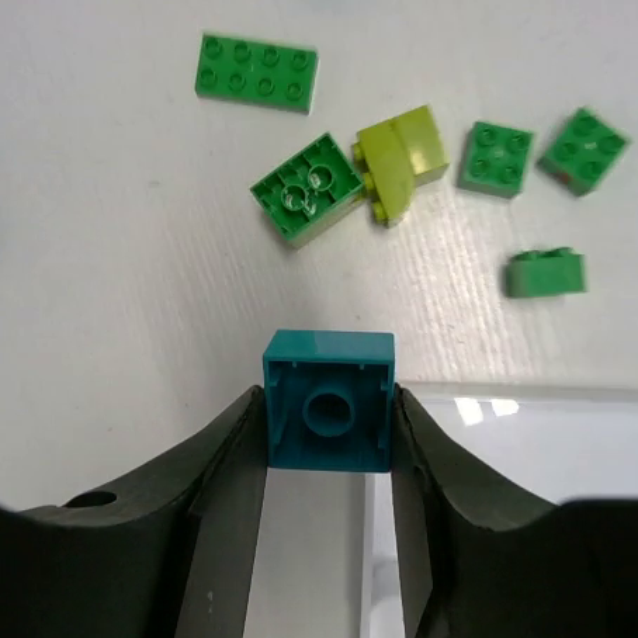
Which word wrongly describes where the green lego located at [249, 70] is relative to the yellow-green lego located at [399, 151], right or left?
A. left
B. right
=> B
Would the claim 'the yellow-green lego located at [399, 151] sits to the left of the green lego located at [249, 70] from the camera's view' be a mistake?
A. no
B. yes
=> B
